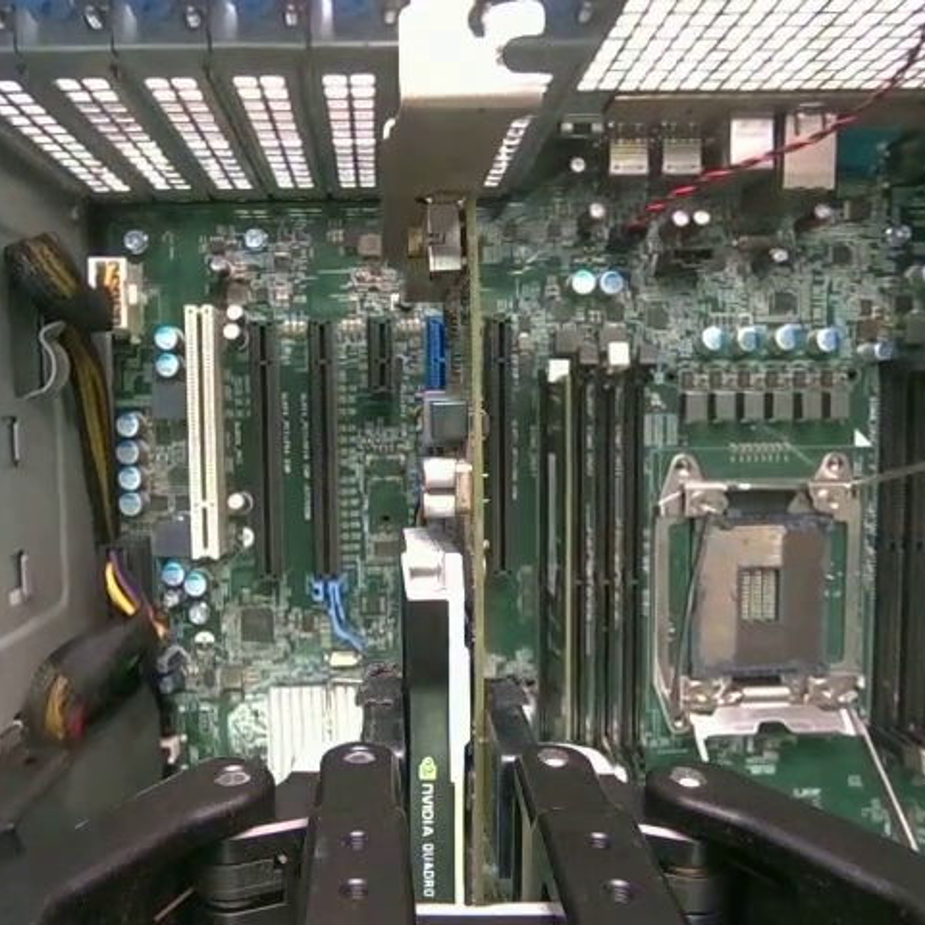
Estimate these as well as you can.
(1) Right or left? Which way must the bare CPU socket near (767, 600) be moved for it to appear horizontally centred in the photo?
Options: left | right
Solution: left
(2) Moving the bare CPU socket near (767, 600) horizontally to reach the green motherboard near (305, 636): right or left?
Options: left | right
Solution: left
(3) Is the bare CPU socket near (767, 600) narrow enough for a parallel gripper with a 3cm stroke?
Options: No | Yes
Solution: No
